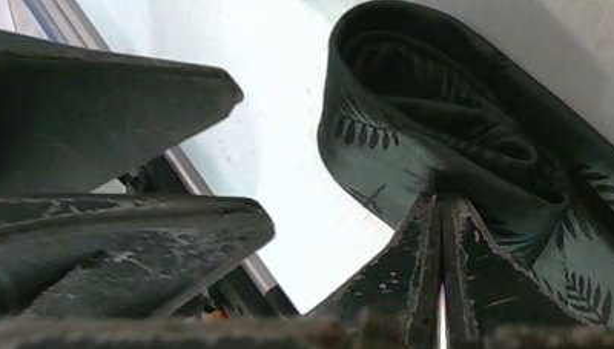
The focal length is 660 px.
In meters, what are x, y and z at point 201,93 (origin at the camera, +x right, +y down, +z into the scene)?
(-0.029, -0.024, 0.197)

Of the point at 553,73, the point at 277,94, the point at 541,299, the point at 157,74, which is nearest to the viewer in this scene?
the point at 541,299

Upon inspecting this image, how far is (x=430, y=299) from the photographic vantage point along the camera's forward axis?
86 mm

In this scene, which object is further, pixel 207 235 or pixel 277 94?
pixel 277 94

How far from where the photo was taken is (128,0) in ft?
1.163

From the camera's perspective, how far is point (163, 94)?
0.195 meters

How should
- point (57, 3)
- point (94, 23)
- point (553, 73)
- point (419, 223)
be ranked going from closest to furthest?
point (419, 223) < point (553, 73) < point (94, 23) < point (57, 3)

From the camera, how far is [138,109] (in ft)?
0.646

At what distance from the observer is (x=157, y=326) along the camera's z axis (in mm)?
38

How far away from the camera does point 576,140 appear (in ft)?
0.447

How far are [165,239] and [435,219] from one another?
6.1 cm

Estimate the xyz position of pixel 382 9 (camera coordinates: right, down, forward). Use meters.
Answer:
(0.018, -0.039, 0.154)

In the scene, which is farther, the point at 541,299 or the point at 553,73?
the point at 553,73

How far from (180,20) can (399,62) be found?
6.96 inches

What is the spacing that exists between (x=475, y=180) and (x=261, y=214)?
50mm

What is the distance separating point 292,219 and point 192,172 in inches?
4.16

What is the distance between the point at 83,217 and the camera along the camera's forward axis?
143mm

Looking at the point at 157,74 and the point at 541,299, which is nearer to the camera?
the point at 541,299

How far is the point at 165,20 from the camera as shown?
32.2cm

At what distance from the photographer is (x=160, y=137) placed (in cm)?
20.4

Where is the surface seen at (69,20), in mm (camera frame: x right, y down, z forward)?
(-153, -102, 468)

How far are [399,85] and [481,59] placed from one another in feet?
0.067

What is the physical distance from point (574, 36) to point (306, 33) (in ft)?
0.356
